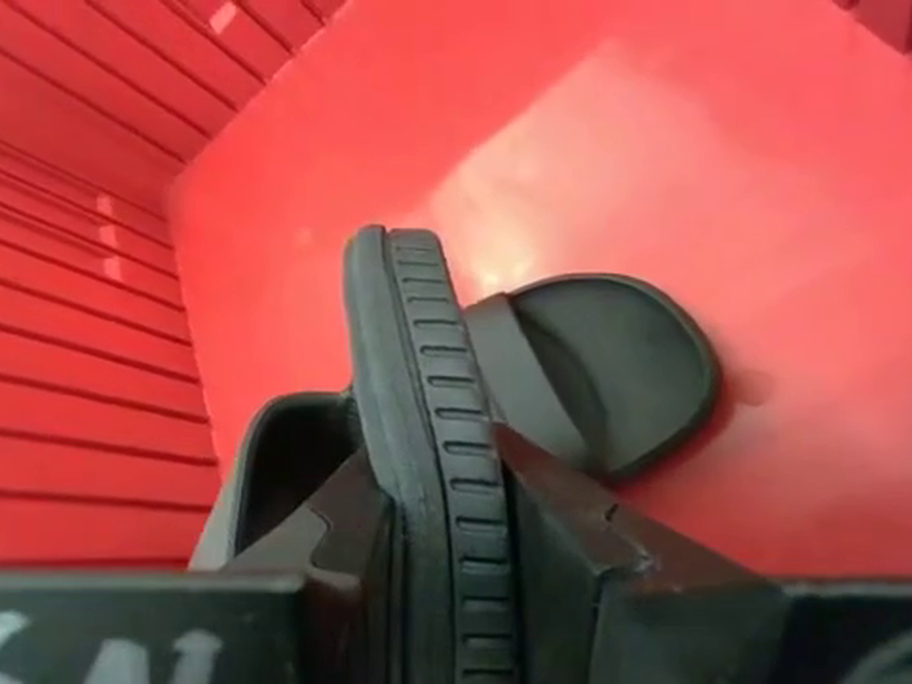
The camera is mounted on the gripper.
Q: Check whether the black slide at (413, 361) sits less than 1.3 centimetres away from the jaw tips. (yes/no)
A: no
